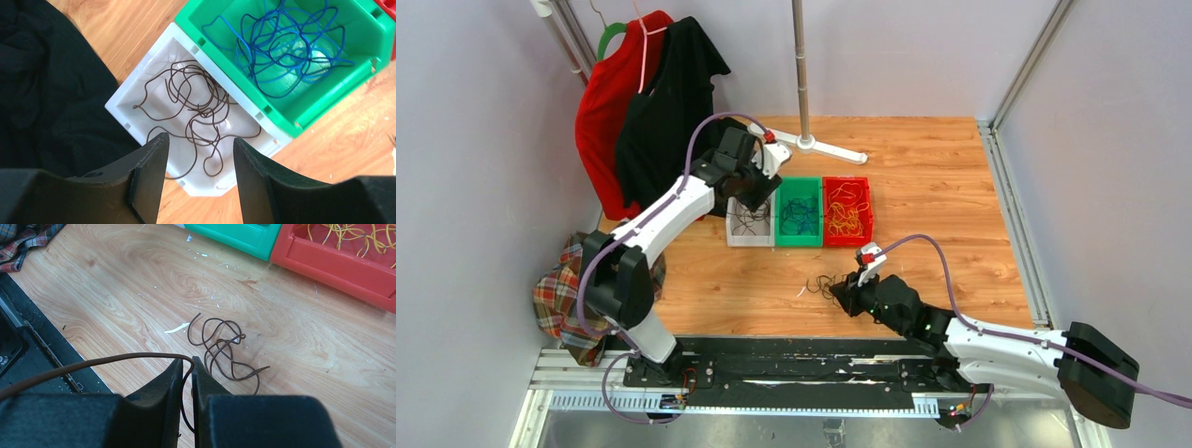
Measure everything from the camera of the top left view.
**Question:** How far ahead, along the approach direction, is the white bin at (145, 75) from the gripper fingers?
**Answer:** 9.0 cm

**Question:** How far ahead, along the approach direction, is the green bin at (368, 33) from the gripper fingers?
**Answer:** 8.4 cm

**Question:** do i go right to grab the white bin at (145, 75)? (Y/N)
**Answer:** N

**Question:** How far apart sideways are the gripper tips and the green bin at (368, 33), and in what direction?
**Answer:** right 14.3 cm

